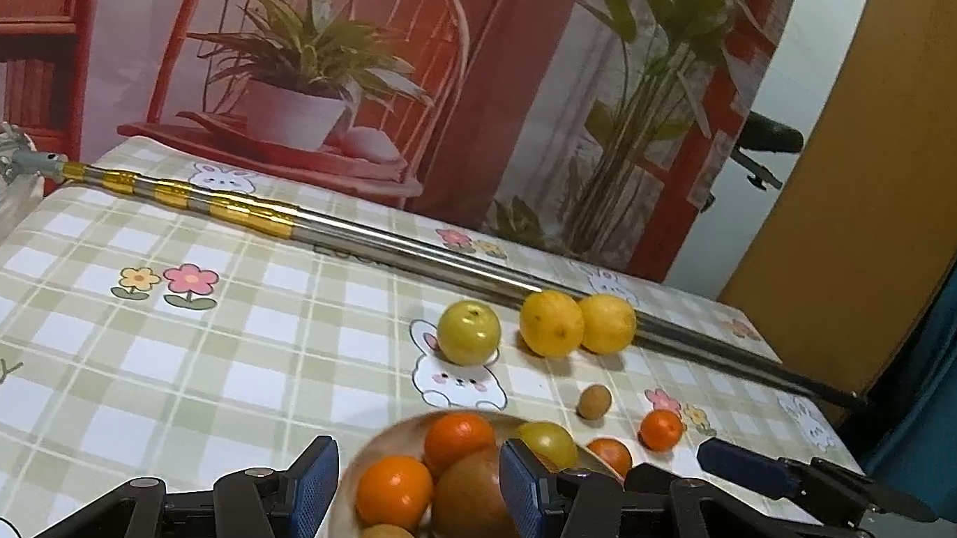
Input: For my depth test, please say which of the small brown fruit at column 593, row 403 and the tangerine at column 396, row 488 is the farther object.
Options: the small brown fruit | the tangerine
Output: the small brown fruit
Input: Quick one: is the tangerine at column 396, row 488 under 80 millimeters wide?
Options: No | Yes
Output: Yes
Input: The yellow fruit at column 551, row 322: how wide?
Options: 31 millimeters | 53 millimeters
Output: 53 millimeters
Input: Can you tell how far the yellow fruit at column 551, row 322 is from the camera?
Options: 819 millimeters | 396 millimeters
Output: 396 millimeters
